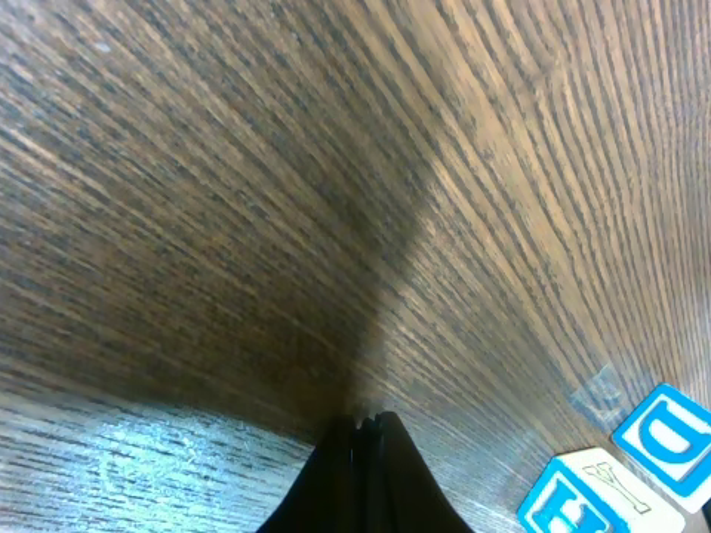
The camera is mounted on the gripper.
Which one is closer to the lens, the point at (175, 240) or the point at (265, 394), in this image?
=> point at (175, 240)
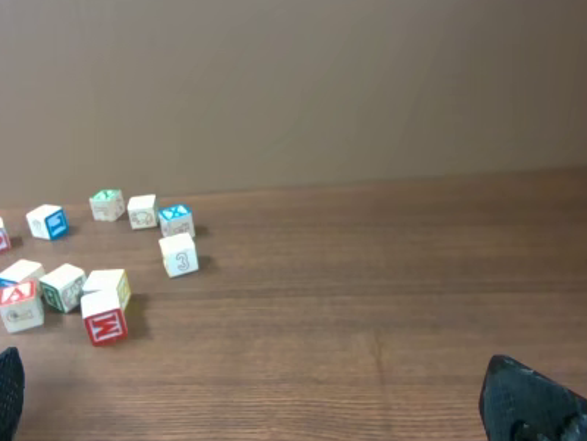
Which one is closer to the lens, the point at (90, 341) or the point at (121, 425), in this image?
=> point at (121, 425)
